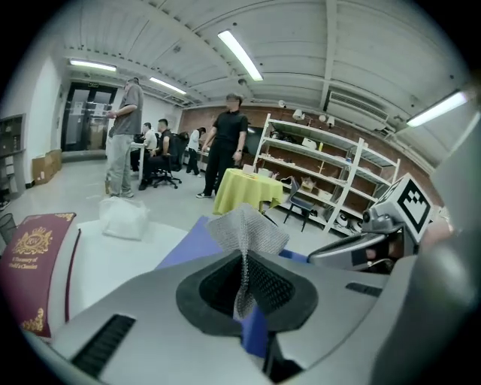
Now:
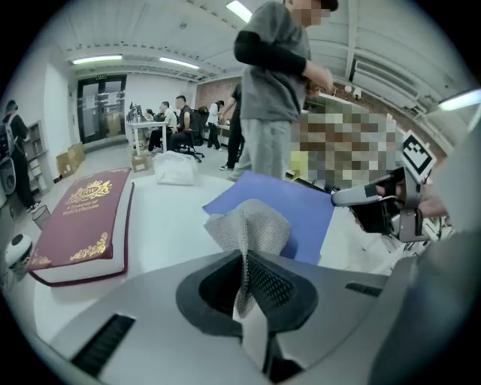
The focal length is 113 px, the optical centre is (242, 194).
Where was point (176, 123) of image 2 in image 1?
[155, 146]
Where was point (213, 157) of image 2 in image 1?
[190, 183]
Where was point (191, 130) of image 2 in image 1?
[169, 155]
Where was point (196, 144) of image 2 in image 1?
[173, 169]
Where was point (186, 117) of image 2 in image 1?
[165, 141]
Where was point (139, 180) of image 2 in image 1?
[87, 225]
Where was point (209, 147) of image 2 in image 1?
[187, 172]
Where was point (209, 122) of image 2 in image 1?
[189, 147]
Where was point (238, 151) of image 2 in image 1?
[216, 178]
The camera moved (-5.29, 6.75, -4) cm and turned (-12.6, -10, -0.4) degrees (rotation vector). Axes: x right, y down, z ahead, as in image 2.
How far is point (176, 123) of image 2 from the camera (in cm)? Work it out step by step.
Same point in image 1: (155, 146)
Lens distortion: too large to triangulate
Estimated depth ≈ 213.9 cm
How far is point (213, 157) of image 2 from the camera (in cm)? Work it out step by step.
Same point in image 1: (190, 183)
Lens distortion: small
With the camera's turn undone = (190, 183) rotated by (12.6, 10, 0.4) degrees = (211, 158)
Disparity in x = 211 - 213 = -2 px, too small to triangulate
Estimated depth ≈ 252.6 cm
